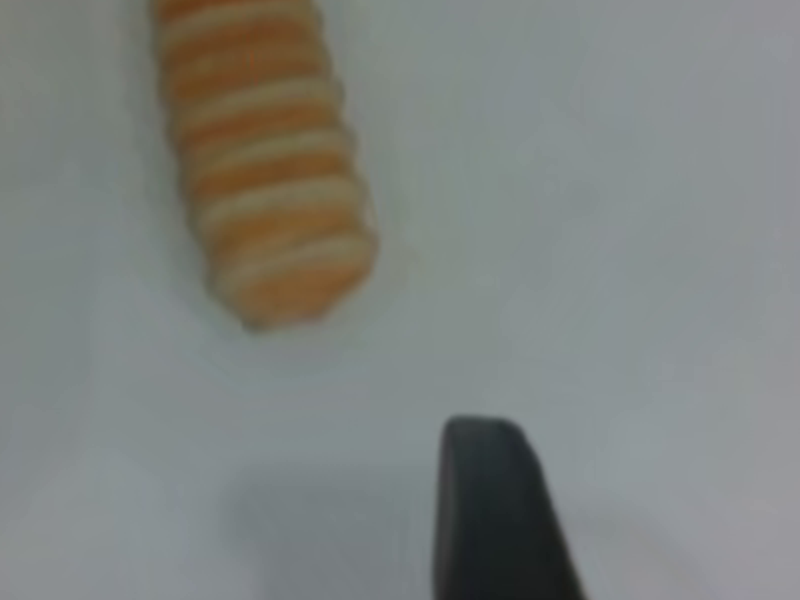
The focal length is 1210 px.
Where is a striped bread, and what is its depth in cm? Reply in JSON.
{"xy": [275, 193], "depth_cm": 40.8}
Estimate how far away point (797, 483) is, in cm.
43.8
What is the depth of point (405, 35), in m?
0.470
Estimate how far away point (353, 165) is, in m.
0.422
